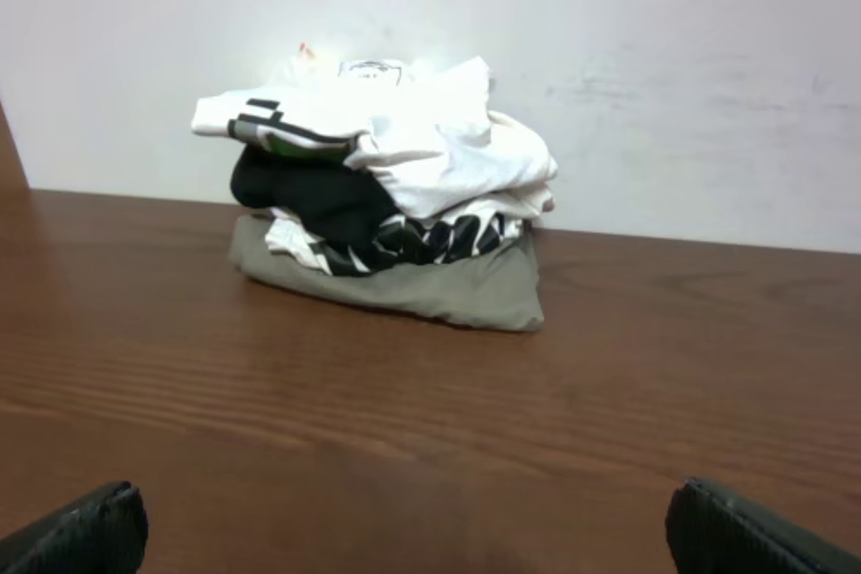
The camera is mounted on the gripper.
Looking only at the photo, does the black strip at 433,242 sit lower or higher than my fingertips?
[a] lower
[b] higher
[b] higher
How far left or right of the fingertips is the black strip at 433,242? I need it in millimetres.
17 mm to the right
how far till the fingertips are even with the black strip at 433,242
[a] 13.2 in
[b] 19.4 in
[a] 13.2 in
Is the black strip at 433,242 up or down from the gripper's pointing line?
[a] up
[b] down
[b] down
